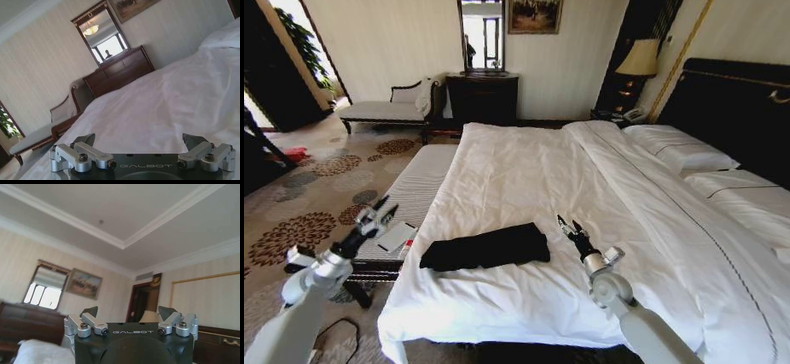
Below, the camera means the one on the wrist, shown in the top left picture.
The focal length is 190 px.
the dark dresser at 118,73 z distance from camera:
317 cm.
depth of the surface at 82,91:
339 cm.
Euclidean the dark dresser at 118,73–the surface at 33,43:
188 cm.
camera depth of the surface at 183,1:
318 cm.
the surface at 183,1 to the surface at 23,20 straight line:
293 cm.
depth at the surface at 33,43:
380 cm.
